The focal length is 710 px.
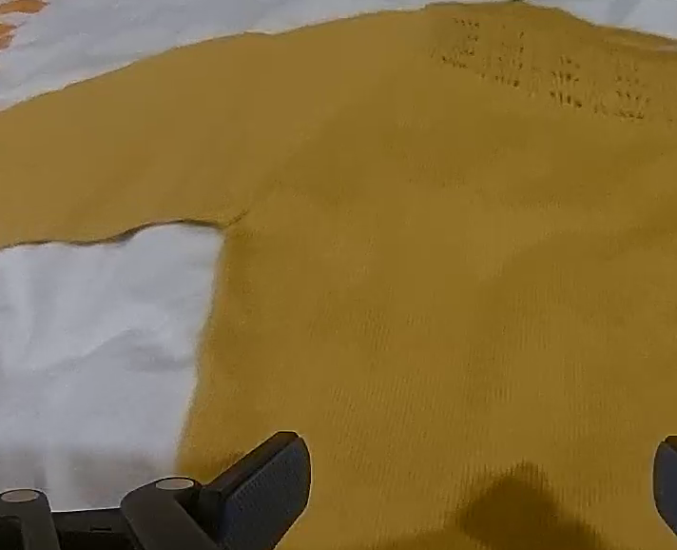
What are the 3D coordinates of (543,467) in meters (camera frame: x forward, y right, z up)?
(0.192, 0.058, -0.056)

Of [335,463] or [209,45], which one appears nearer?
[335,463]

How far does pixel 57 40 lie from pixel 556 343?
388 mm

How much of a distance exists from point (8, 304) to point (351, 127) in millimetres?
168

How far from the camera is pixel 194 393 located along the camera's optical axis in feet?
0.77

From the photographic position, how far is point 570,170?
0.27 metres

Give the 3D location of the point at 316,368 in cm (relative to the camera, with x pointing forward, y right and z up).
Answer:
(23.1, -0.8, -3.0)

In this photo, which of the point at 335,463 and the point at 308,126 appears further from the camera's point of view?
the point at 308,126

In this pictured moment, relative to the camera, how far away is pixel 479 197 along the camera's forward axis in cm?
26.6

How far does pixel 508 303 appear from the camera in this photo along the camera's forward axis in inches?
9.15

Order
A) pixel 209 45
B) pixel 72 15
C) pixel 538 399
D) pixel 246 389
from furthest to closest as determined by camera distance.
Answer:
pixel 72 15
pixel 209 45
pixel 246 389
pixel 538 399

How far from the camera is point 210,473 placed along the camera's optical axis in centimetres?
21.3

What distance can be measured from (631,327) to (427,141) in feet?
0.40

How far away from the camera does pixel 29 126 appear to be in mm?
362

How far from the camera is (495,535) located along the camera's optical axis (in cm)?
18.3

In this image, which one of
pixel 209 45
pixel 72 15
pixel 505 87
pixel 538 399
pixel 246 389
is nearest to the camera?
pixel 538 399

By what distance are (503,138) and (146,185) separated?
15.7 centimetres

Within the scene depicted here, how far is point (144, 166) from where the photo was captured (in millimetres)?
315

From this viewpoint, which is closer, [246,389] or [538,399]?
[538,399]

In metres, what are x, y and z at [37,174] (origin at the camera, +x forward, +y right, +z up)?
(0.331, -0.153, 0.049)

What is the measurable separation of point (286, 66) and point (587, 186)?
0.17 meters

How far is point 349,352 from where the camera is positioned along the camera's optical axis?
0.23 metres

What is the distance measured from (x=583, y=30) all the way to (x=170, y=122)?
21.1 cm
